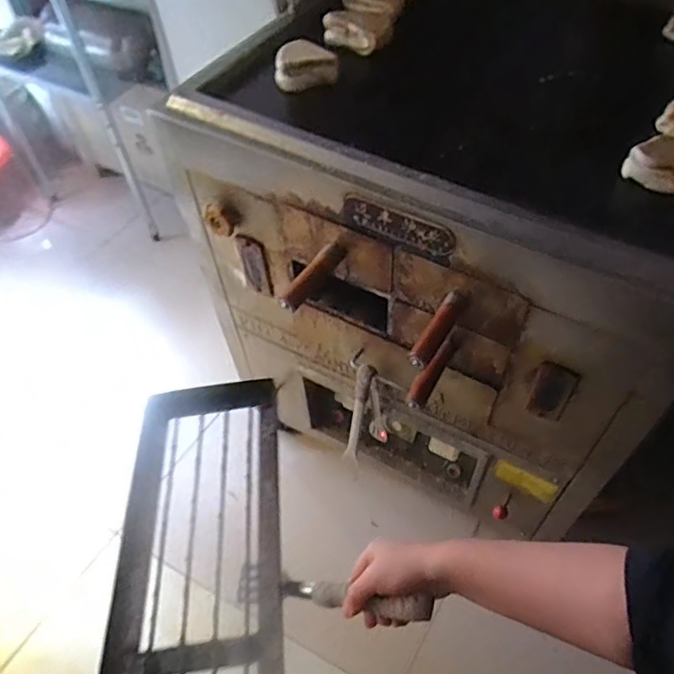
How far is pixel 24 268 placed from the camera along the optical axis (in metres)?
2.306

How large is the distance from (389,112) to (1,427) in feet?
6.466

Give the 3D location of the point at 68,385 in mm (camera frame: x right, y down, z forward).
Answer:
(-1035, 205, 2306)

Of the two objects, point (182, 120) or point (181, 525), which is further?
point (182, 120)

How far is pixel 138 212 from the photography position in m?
2.252

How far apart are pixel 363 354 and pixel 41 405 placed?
1.690 meters

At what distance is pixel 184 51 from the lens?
1.361 m

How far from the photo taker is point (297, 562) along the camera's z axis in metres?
1.505

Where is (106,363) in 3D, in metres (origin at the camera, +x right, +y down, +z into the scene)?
(-0.913, 0.122, 2.373)

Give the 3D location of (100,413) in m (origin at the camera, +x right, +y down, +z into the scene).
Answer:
(-0.939, 0.321, 2.349)

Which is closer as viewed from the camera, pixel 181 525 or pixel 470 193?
pixel 181 525

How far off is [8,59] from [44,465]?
4.551 ft

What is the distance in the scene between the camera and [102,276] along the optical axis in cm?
235.0

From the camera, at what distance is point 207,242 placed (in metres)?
1.096

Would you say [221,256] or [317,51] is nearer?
[317,51]

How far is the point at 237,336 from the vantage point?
4.255 ft

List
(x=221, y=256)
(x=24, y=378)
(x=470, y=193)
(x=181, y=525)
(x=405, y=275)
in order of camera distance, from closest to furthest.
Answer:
1. (x=181, y=525)
2. (x=470, y=193)
3. (x=405, y=275)
4. (x=221, y=256)
5. (x=24, y=378)

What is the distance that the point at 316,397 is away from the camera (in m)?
1.301

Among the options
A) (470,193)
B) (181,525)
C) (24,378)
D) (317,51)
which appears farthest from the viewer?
(24,378)

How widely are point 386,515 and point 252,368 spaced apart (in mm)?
529

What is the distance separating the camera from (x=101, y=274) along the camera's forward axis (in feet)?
7.703

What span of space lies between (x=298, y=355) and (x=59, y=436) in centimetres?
152.8

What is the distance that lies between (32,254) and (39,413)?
596mm
